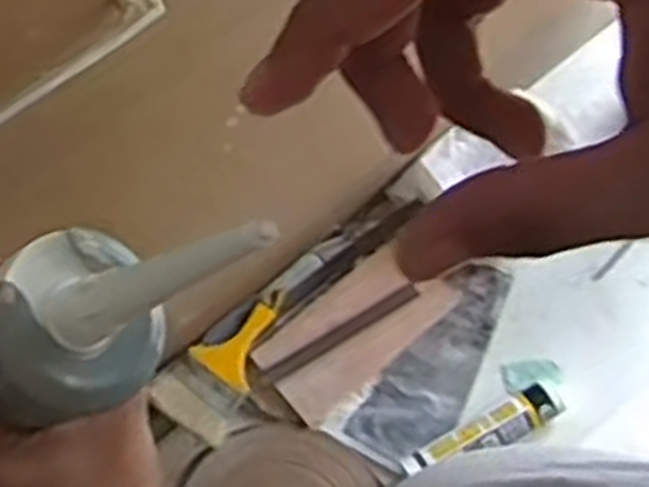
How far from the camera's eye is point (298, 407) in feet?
4.227

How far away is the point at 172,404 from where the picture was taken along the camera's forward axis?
1274mm

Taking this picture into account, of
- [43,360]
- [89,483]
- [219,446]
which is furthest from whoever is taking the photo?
[219,446]

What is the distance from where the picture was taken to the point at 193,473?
1.261 meters

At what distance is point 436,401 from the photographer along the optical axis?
1.307 m

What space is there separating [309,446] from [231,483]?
10.5 centimetres

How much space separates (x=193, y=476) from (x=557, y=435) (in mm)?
445

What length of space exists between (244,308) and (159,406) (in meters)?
0.164

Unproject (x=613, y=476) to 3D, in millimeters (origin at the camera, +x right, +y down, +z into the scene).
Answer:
(122, 98, 453)

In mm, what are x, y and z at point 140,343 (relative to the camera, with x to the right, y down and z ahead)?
(-53, 29, 293)

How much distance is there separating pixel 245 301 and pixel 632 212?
1.124m

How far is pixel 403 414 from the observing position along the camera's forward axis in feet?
4.270

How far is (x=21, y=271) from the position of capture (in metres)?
0.275

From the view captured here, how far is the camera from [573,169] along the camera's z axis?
0.222m

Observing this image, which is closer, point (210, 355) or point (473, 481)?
point (473, 481)

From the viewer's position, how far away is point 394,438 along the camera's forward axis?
1.295 m

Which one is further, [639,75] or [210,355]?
[210,355]

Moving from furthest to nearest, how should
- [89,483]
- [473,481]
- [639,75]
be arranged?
[473,481], [89,483], [639,75]

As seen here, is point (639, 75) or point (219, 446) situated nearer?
point (639, 75)

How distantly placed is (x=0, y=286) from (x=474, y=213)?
0.127 meters

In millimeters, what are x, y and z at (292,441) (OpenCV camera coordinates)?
(-40, 242, 1278)

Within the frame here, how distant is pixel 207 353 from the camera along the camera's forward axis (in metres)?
1.296

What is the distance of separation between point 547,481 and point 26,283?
270 mm
